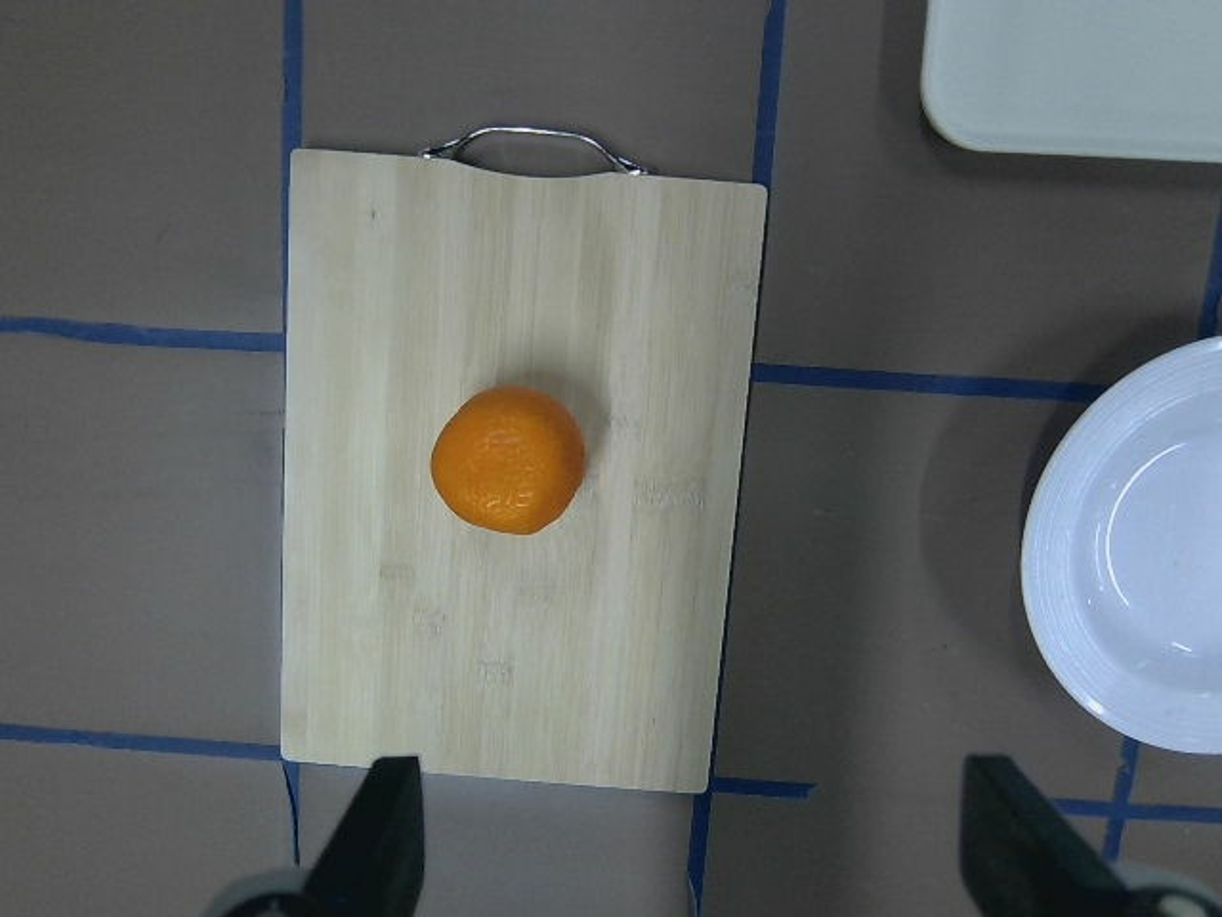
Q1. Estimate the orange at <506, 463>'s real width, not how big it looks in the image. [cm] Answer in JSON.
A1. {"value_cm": 6.6}

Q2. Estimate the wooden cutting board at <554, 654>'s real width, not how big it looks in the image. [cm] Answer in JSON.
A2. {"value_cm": 23.8}

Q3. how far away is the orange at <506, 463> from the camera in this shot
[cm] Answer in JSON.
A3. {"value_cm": 39.9}

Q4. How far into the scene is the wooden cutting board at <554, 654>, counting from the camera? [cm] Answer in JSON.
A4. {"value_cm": 48.5}

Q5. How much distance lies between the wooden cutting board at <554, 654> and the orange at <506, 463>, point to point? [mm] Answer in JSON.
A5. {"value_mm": 136}

